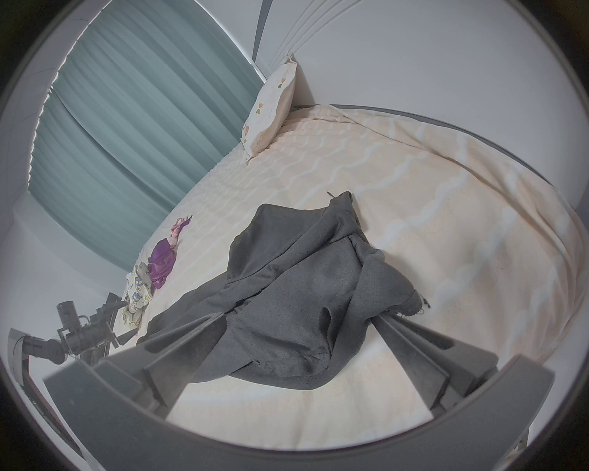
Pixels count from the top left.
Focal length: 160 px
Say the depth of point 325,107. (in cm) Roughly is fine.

46cm.

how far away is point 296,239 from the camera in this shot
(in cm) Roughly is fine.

20cm.

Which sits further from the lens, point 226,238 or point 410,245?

Point 226,238.

